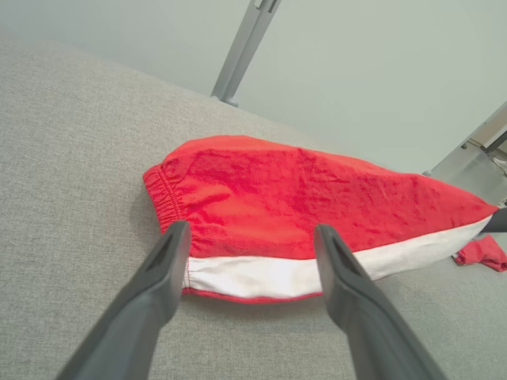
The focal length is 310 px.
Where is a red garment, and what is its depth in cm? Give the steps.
Location: (253, 190)
Edges: (301, 297), (326, 154)
Size in the image = √((326 − 301)² + (297 − 154)²) = 145 px
Actual size ≈ 12.9 cm
Distance from the camera = focal length × actual size / size in the image = 310 × 12.9 / 145 = 27.6 cm
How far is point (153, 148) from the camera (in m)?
0.32
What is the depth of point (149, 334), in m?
0.07
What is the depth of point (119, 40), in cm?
63.3
